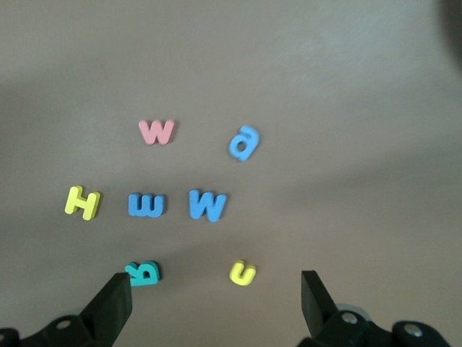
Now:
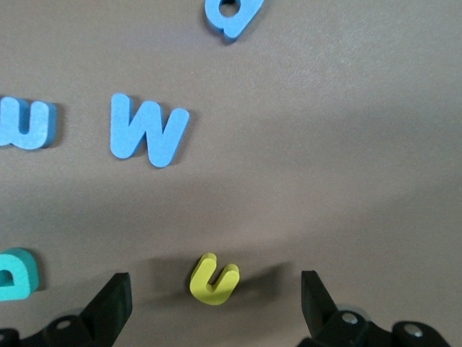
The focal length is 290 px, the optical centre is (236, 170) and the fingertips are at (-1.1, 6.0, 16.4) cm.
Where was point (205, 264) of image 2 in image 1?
[237, 266]
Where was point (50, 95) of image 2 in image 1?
[162, 192]
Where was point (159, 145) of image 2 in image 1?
[212, 212]
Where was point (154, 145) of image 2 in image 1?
[210, 212]
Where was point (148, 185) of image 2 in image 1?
[208, 230]
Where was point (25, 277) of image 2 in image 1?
[154, 273]
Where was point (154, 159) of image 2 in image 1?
[210, 218]
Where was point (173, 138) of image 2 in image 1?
[219, 208]
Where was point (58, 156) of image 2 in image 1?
[166, 219]
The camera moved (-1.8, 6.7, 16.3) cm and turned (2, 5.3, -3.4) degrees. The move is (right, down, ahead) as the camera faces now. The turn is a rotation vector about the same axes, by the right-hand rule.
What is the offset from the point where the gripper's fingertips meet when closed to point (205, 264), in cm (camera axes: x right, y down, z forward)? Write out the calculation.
Match in image 1: (237, 266)
Lens distortion: small
With the camera's turn undone = (237, 266) rotated by (-2, -5.3, 3.4) degrees = (204, 277)
Disparity in y = 277 − 264 = 13 px
Pixels from centre = 277 − 170 = 107 px
Depth = (focal length × move down − pixels from centre × move ahead) / disparity = (290 × 6.7 − 107 × 16.3) / 13 = (1943 − 1744.1) / 13 = 198.9 / 13 = 15.3 cm
Right of the camera = (x − centre x) × depth / focal length = (205 − 236) × 15.3 / 290 = -1.6 cm
Down from the camera = (y − centre y) × depth / focal length = (264 − 170) × 15.3 / 290 = 5.0 cm
Offset = (right, down, depth) − fingertips = (-1.6, 5.0, 15.3) − (-1.1, 6.0, 16.4) = (-0.5, -1.0, -1.1) cm
If I closed now, would that point be between the fingertips? maybe
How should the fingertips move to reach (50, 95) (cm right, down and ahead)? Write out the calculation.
Match in image 1: (162, 192)
Lens distortion: small
With the camera's turn undone = (162, 192) rotated by (-2, -5.3, 3.4) degrees = (131, 198)
Disparity in y = 198 − 95 = 103 px
Pixels from centre = 198 − 170 = 28 px
Depth = (focal length × move down − pixels from centre × move ahead) / disparity = (290 × 6.7 − 28 × 16.3) / 103 = (1943 − 456.4) / 103 = 1486.6 / 103 = 14.4 cm
Right of the camera = (x − centre x) × depth / focal length = (50 − 236) × 14.4 / 290 = -9.2 cm
Down from the camera = (y − centre y) × depth / focal length = (95 − 170) × 14.4 / 290 = -3.7 cm
Offset = (right, down, depth) − fingertips = (-9.2, -3.7, 14.4) − (-1.1, 6.0, 16.4) = (-8.1, -9.7, -2.0) cm
If I closed now, would that point be between the fingertips? no
